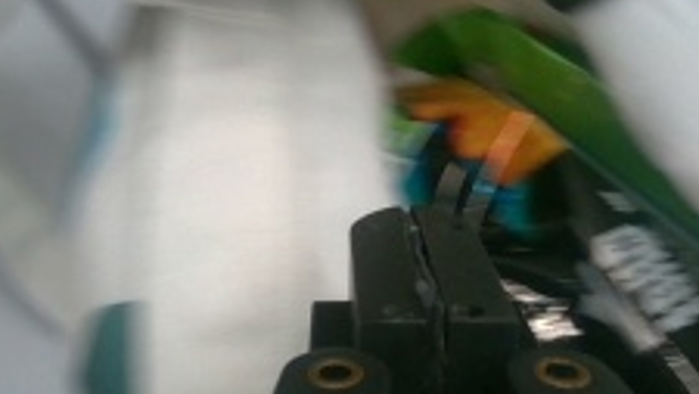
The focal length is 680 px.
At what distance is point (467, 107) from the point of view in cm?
17.1

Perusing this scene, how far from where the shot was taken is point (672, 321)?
0.132 metres

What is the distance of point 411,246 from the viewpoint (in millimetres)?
96

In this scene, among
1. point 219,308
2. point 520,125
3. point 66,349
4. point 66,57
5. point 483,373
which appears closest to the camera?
point 483,373

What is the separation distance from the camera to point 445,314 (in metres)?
0.078

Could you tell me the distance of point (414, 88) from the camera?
0.619ft

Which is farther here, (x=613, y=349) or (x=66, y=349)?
(x=66, y=349)

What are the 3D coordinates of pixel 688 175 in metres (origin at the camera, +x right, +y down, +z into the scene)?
(0.075, -0.005, 0.149)

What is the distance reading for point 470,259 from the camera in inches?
3.59

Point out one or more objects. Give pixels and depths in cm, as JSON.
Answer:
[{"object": "packet", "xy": [622, 274], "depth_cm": 13.8}]

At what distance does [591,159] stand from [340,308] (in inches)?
3.50

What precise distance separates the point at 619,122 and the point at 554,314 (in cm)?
5.2

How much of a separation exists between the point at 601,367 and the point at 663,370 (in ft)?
0.218

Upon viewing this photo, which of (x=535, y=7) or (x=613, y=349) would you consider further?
(x=535, y=7)

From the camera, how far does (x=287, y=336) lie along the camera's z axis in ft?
0.403

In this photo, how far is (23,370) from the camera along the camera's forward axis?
251mm

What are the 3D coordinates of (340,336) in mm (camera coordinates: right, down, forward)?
(-1, 18, 88)

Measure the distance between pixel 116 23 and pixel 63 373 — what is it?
0.622 ft
